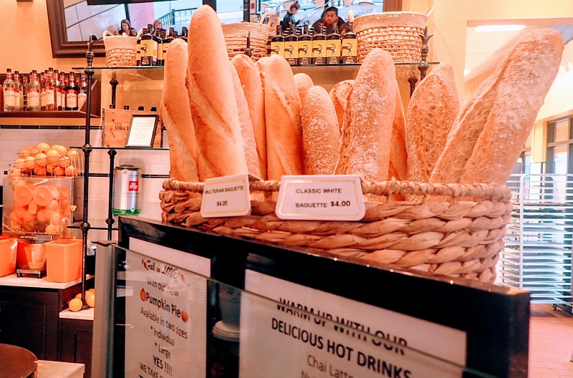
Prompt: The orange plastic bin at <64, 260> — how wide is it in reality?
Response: 190 mm.

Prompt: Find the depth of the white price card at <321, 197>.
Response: 676 mm.

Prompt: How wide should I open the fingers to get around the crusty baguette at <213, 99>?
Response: 76 mm.

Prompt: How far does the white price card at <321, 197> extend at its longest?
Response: 101 mm.

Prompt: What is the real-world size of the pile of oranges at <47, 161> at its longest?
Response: 385 mm.

